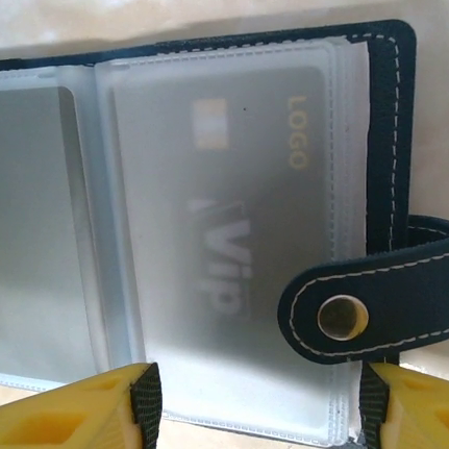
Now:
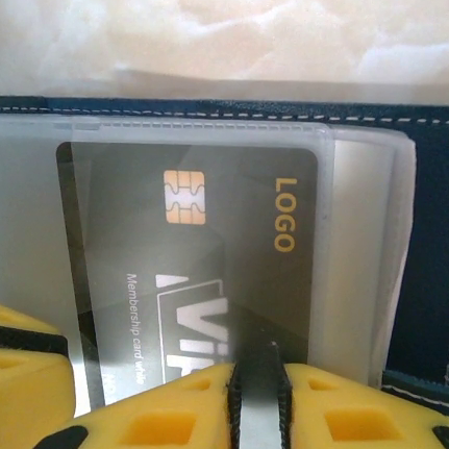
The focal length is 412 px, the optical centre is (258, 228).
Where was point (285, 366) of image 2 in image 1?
moved
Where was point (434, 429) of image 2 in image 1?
on the gripper
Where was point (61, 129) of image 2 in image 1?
out of view
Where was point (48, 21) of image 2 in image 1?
out of view
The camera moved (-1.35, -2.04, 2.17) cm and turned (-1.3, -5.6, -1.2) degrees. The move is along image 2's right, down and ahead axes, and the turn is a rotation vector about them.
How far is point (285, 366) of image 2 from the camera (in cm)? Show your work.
In image 1: it moved, so can't triangulate
Depth by eye ≈ 8.7 cm
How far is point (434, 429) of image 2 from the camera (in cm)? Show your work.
In image 1: it moves with the camera, so can't triangulate
Depth by eye ≈ 6.2 cm
